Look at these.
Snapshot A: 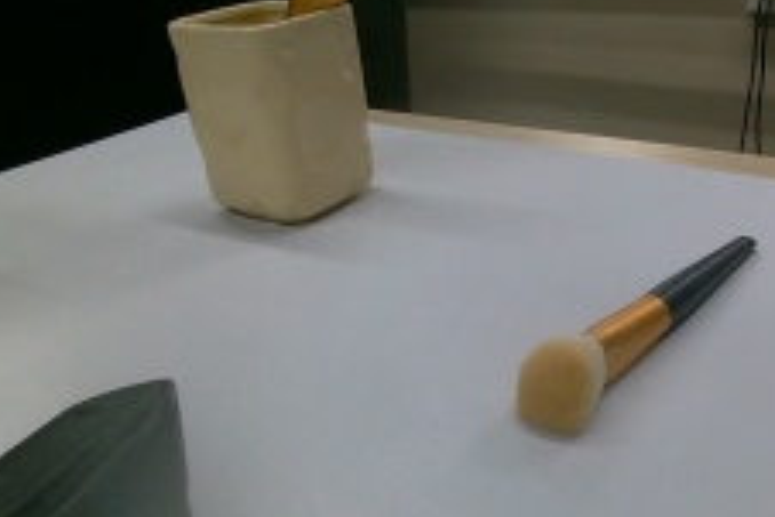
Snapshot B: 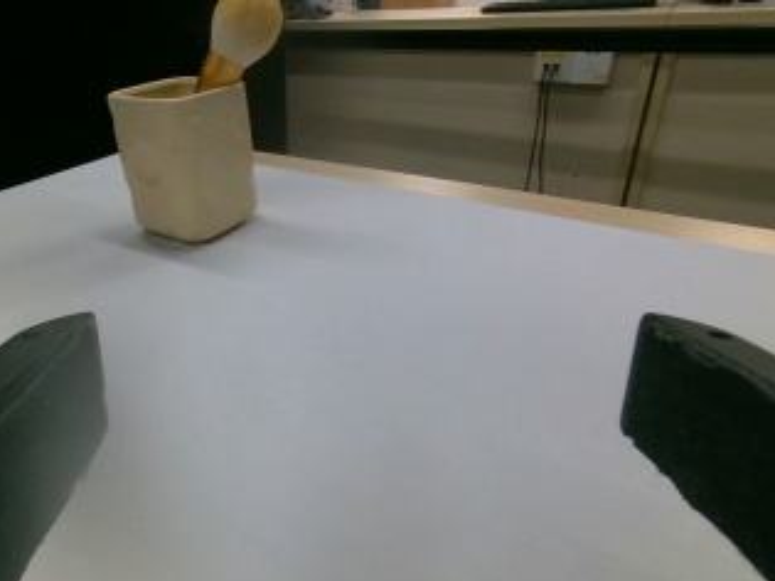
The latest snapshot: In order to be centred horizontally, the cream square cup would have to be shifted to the right.
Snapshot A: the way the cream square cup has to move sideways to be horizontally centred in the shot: right.
